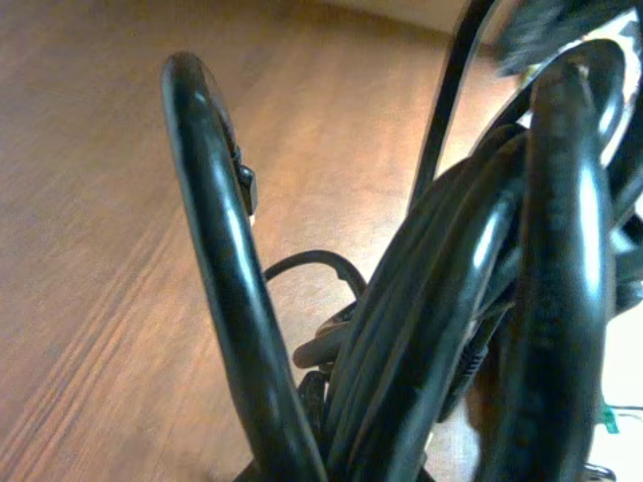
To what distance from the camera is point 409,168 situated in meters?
0.540

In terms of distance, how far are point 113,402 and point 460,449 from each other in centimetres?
27.7

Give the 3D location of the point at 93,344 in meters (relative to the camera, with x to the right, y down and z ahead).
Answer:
(-0.185, 0.085, 0.363)

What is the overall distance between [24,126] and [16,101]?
0.153ft

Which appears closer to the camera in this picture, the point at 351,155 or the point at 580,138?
the point at 580,138

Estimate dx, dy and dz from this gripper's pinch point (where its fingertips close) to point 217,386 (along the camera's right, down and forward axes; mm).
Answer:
(-88, 83, 260)

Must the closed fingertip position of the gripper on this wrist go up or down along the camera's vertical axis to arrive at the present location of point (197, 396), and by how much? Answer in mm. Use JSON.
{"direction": "down", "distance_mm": 90}

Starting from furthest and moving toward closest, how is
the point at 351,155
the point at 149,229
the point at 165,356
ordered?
the point at 351,155 → the point at 149,229 → the point at 165,356

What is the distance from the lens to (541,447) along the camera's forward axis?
0.054m

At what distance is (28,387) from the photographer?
33.9cm

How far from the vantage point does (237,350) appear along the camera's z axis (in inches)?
2.58

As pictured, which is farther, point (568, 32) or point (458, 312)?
point (568, 32)

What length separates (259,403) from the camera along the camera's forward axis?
0.064 metres

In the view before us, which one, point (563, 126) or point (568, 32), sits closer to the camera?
point (563, 126)

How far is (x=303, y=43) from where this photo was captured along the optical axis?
0.675 metres

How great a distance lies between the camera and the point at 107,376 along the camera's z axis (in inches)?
13.78

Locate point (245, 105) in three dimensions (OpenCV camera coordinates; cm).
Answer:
(-9.7, -17.6, 56.8)

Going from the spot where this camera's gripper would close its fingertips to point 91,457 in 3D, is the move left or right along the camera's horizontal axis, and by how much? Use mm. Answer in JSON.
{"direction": "left", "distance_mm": 167}

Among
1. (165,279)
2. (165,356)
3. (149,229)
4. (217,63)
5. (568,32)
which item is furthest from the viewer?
(217,63)

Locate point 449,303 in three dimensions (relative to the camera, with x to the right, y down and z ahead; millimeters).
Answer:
(21, 10, 70)

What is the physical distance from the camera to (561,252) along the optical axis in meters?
0.056

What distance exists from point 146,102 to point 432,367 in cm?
56.3

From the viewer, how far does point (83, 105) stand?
52.7 cm

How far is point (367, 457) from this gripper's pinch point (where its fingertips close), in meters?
0.035

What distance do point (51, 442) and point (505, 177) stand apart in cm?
36.6

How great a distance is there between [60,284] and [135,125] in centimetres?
21.6
